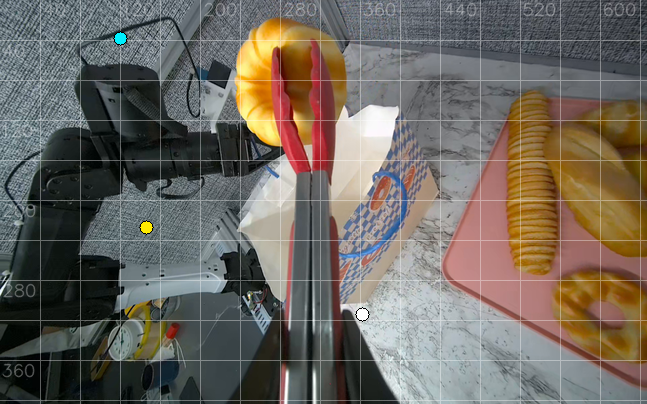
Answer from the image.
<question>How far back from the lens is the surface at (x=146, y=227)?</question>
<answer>703 millimetres</answer>
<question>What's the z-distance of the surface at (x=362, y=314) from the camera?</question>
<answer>486 millimetres</answer>
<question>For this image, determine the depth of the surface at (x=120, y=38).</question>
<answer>496 millimetres</answer>
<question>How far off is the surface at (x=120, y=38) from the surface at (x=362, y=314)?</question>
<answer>773 millimetres</answer>
